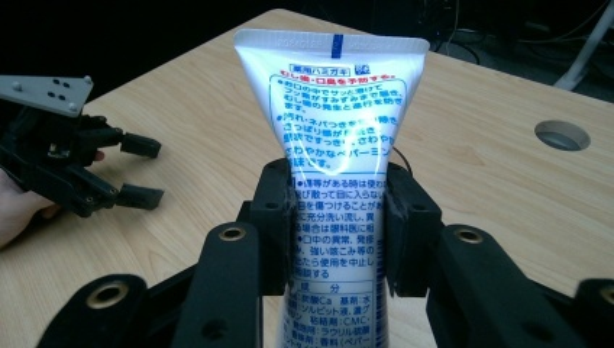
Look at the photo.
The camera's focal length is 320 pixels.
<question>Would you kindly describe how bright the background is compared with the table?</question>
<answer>The background is much darker</answer>
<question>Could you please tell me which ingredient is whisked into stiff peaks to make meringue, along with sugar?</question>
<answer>Egg whites</answer>
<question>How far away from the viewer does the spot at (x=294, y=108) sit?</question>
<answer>94 millimetres</answer>
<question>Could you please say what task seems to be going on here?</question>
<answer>A gripper seems to be grasping and holding up a tube of toothpaste.</answer>
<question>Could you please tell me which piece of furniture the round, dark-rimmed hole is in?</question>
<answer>In the wooden table top</answer>
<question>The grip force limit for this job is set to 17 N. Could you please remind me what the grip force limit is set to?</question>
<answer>The grip force limit is set to 17 N.</answer>
